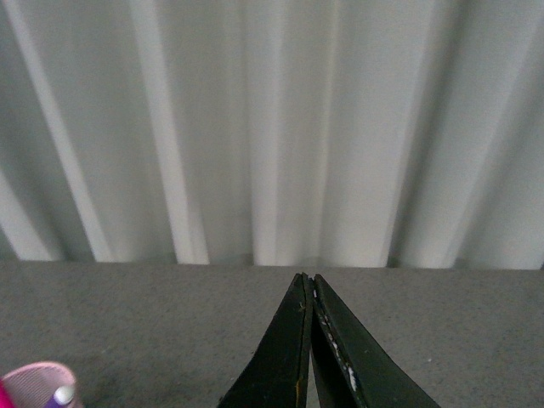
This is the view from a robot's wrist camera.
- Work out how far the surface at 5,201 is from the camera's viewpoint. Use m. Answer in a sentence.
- From the viewpoint of this photo, the surface at 5,201 is 0.537 metres away.
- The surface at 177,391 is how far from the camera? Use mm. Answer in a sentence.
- The camera sees the surface at 177,391 at a depth of 410 millimetres.
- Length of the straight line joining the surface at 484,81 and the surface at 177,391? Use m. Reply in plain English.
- Straight-line distance, the surface at 484,81 to the surface at 177,391: 0.545 metres.
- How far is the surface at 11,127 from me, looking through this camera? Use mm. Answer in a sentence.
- The range from the camera to the surface at 11,127 is 505 millimetres.
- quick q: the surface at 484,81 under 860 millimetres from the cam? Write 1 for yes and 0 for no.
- 1
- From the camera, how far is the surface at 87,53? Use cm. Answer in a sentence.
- The distance between the lens and the surface at 87,53 is 43.3 centimetres.
